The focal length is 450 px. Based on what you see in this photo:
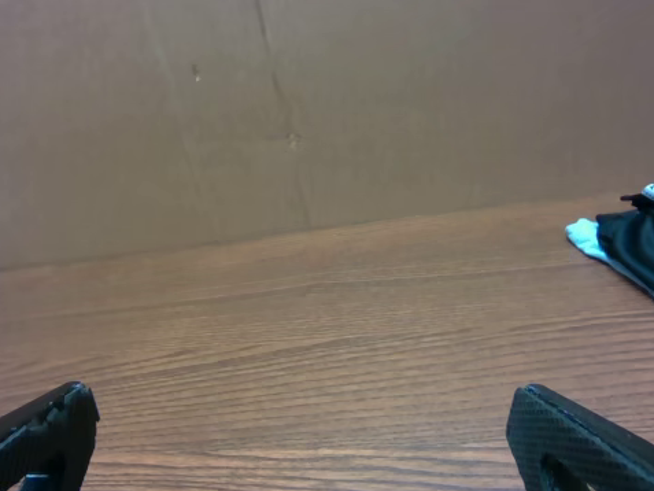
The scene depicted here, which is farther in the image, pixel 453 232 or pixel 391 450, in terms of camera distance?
pixel 453 232

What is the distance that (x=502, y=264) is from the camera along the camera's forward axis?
1.572 ft

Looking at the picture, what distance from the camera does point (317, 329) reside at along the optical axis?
0.434m

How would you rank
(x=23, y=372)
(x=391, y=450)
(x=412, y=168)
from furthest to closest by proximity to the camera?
1. (x=412, y=168)
2. (x=23, y=372)
3. (x=391, y=450)

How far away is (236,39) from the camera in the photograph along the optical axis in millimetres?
541

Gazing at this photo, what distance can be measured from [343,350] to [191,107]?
387mm

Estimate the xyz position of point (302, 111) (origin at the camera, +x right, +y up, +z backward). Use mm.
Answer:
(-33, 174, -577)

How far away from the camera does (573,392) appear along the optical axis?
12.41 inches

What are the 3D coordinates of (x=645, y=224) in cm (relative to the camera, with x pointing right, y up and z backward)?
(30.1, 2.0, -43.5)

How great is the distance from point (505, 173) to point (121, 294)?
0.532 meters

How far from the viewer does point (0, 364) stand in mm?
476

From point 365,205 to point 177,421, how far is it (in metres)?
0.382

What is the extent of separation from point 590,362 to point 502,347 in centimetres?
6.0

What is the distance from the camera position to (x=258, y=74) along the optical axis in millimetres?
560

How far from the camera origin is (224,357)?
41.8 cm

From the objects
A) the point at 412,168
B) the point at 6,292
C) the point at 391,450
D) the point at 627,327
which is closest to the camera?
the point at 391,450

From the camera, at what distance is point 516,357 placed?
0.355 meters

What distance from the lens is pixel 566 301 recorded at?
0.405 m

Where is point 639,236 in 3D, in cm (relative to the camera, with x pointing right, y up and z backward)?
(28.8, 0.8, -42.4)

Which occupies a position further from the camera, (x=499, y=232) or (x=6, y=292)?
(x=6, y=292)

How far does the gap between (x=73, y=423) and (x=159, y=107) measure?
57.7cm

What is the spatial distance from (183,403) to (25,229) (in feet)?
1.694

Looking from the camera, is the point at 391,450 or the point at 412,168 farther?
the point at 412,168
